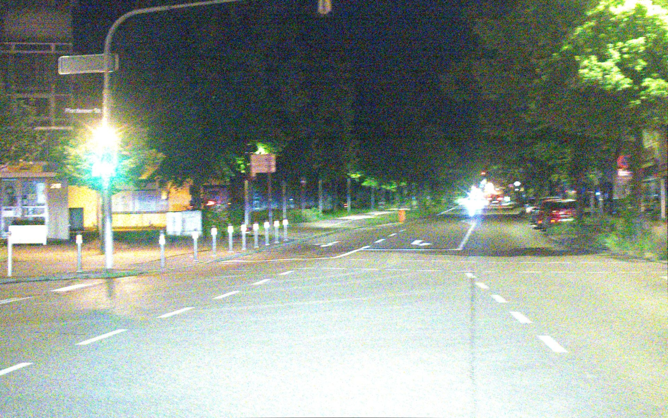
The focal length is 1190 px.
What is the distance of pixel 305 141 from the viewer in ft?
200

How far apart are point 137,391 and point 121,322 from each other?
5868 mm

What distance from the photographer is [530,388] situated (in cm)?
979

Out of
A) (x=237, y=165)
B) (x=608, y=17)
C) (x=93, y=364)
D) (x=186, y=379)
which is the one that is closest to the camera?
(x=186, y=379)

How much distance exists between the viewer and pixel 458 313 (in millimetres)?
16559

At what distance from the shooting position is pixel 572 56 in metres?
33.2

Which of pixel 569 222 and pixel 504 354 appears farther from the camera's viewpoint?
pixel 569 222

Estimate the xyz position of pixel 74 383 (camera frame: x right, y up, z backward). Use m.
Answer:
(-2.17, -1.50, -10.07)

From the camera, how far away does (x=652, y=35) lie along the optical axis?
31.7 metres

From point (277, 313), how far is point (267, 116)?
3842cm

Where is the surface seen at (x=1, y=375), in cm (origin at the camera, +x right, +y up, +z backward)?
(-293, -151, -1057)

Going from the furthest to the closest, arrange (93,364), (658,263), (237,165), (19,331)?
1. (237,165)
2. (658,263)
3. (19,331)
4. (93,364)

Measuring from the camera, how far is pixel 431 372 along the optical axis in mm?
10765

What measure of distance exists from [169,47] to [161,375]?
45.3m

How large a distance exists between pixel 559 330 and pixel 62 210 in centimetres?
3639

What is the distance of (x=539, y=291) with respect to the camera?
20.9m

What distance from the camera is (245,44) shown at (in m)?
53.2

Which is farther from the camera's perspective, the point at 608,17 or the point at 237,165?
the point at 237,165

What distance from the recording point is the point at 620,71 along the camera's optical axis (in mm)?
31460

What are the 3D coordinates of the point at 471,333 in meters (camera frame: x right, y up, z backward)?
(1.66, -1.51, -14.15)

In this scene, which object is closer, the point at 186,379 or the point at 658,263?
the point at 186,379

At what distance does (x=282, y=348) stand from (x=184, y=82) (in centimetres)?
4094

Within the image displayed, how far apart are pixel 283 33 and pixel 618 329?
1618 inches
